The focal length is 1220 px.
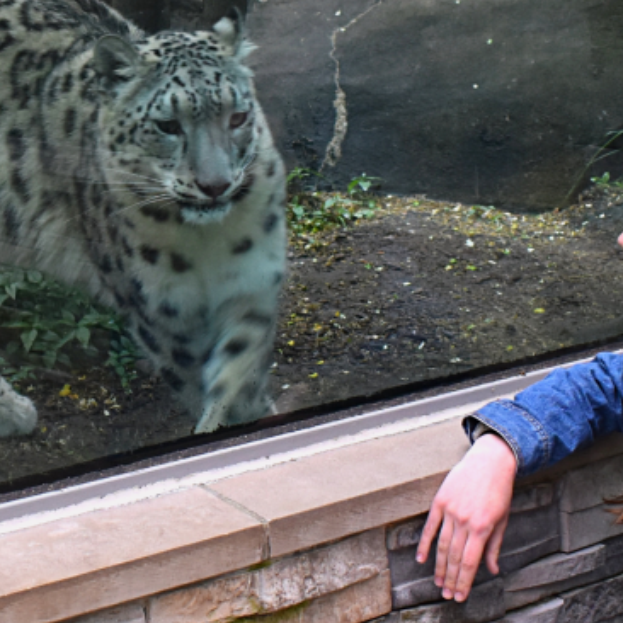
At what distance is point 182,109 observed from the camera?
7.06ft

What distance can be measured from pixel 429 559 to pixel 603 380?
1.55ft

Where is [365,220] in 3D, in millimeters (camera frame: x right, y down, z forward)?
(105, -177, 2393)

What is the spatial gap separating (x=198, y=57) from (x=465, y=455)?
33.1 inches

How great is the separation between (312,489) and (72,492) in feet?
1.36

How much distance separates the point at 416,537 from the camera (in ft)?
7.29

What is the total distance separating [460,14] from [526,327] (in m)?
0.72

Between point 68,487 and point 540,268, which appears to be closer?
point 68,487

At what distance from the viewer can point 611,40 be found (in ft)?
8.99

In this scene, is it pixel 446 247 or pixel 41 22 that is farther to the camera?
pixel 446 247

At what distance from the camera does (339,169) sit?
2333mm

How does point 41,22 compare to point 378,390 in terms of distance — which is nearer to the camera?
point 41,22

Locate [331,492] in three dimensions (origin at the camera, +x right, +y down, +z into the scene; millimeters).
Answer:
(34, 316, 2123)

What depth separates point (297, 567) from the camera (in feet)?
6.87

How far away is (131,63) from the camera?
211 centimetres

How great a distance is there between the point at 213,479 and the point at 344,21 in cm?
87

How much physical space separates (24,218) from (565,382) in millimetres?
1021

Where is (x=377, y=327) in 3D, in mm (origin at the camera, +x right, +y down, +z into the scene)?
(134, 33, 2499)

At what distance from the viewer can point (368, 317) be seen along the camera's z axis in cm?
248

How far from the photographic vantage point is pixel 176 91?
2139 mm

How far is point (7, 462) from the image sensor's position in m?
2.11
